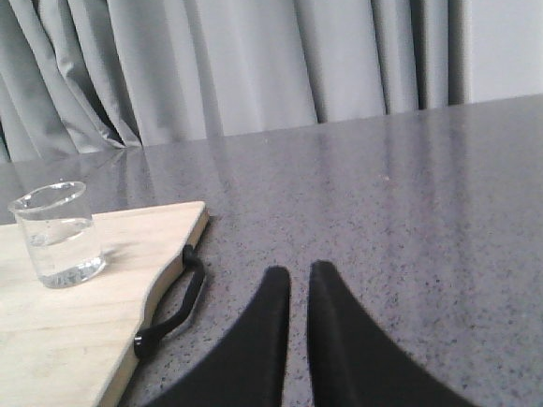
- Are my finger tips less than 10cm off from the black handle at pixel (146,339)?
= No
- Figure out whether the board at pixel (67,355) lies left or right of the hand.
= left
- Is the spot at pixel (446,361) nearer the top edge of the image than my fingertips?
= No
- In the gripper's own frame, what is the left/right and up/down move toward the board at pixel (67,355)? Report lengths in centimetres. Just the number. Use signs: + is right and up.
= -12.6, -10.8
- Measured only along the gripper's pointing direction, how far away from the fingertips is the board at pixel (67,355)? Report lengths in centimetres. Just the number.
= 10.2
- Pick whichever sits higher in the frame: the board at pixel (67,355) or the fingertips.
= The fingertips
